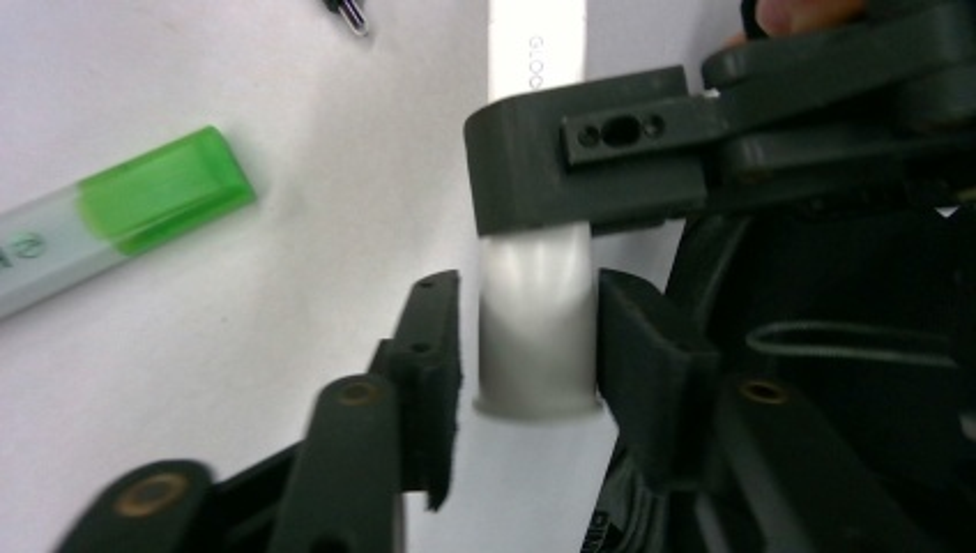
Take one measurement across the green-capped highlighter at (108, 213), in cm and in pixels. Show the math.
Physical size ≈ 2.3 cm
Edges: (92, 178), (128, 257)
Apparent size = √((128 - 92)² + (257 - 178)²) = 87 px
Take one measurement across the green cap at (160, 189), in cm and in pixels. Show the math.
Physical size ≈ 2.3 cm
Edges: (146, 155), (179, 234)
Apparent size = √((179 - 146)² + (234 - 155)²) = 86 px
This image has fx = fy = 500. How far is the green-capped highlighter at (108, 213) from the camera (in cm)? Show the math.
Depth = focal length · physical size / apparent size = 500 · 2.3 / 87 = 13.2 cm
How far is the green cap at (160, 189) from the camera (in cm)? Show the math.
Depth = focal length · physical size / apparent size = 500 · 2.3 / 86 = 13.4 cm
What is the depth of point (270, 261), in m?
0.160
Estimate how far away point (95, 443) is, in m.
0.150
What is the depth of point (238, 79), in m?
0.157
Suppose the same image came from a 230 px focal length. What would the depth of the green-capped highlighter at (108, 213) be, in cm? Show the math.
Depth = focal length · physical size / apparent size = 230 · 2.3 / 87 = 6.1 cm
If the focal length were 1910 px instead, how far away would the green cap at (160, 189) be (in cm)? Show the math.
Depth = focal length · physical size / apparent size = 1910 · 2.3 / 86 = 51.1 cm
